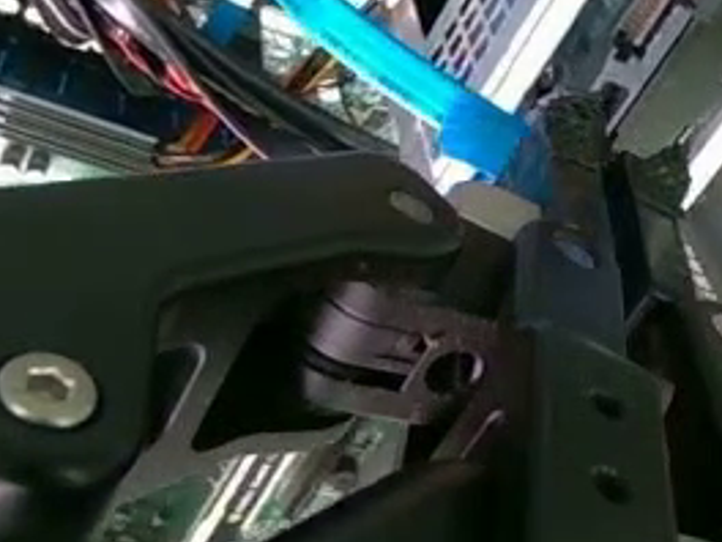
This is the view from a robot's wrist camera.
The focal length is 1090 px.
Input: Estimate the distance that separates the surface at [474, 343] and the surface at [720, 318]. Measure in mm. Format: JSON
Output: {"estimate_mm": 33}
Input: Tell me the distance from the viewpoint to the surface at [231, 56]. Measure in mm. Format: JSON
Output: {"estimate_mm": 270}
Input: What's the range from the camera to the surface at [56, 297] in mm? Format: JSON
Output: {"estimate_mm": 81}
